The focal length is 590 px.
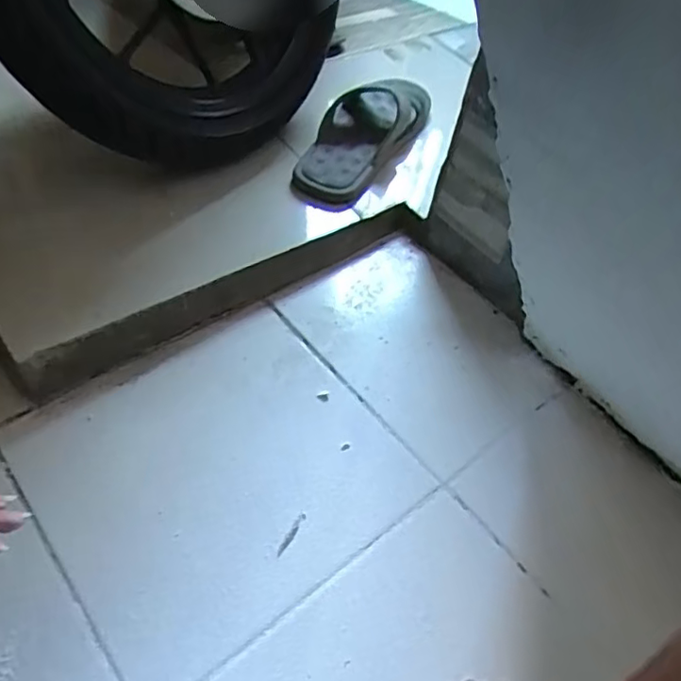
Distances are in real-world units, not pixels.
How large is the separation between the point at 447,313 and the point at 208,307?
0.876ft

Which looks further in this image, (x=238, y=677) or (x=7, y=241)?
(x=7, y=241)

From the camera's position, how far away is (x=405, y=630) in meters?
0.468

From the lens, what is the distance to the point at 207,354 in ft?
2.003

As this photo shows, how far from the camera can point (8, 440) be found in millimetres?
542

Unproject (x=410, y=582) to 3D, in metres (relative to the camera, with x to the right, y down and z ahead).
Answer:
(0.058, 0.201, 0.491)

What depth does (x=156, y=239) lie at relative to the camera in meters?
0.660

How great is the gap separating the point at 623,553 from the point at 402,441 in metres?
0.214

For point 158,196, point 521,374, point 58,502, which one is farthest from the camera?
point 158,196

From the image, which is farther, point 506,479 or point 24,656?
point 506,479

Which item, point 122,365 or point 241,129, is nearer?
point 122,365

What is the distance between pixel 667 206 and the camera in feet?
1.560

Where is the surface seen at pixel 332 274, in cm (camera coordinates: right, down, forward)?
(-1.0, -7.8, 70.6)

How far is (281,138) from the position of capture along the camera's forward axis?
75.4cm

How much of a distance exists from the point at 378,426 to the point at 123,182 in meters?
0.414

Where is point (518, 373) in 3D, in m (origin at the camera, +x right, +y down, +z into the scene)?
(0.190, 0.035, 0.633)

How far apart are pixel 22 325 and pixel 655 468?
722 millimetres

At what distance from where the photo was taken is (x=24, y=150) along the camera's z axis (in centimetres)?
66.8

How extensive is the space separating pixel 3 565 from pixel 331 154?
56.9 centimetres

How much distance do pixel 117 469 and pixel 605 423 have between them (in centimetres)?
46.9

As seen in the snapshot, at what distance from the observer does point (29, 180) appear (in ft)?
2.293

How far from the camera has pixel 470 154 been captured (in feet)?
2.058

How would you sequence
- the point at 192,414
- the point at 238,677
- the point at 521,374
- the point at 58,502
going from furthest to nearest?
the point at 521,374, the point at 192,414, the point at 58,502, the point at 238,677
